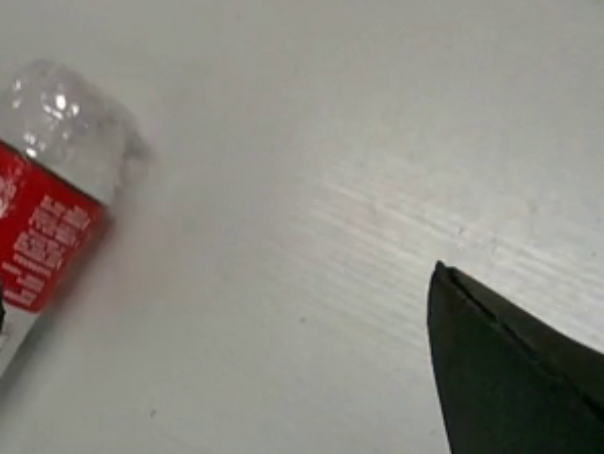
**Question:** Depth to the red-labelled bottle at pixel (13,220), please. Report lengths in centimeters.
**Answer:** 29.3 cm

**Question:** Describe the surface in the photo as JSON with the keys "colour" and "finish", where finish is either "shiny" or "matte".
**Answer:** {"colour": "greyish white", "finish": "shiny"}

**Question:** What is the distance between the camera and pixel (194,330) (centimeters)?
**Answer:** 32.8 cm

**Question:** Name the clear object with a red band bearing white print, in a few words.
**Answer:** a plastic bottle

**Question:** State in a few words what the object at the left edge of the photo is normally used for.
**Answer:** holding a drink

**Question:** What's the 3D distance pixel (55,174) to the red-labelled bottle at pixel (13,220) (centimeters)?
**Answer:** 2.4 cm

